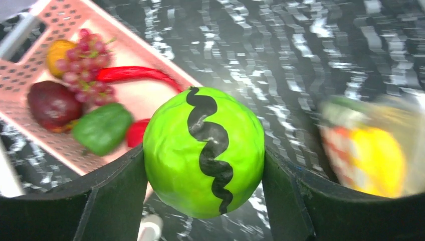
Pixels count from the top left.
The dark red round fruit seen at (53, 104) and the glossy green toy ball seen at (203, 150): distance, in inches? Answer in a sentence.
Measured point to point, the dark red round fruit seen at (53, 104) and the glossy green toy ball seen at (203, 150) are 12.5 in apart.
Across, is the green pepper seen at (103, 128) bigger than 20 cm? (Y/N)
N
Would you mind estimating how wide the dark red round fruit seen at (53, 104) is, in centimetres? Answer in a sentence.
Measured across, the dark red round fruit seen at (53, 104) comes to 7.9 cm.
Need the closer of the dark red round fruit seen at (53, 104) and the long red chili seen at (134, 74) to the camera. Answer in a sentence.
Depth-wise, of the dark red round fruit seen at (53, 104) and the long red chili seen at (134, 74), the nearer is the dark red round fruit.
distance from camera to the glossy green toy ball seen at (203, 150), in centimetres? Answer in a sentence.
From the lens, the glossy green toy ball seen at (203, 150) is about 10.8 cm away.
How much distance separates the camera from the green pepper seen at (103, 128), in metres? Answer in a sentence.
The range from the camera to the green pepper seen at (103, 128) is 0.330 m.
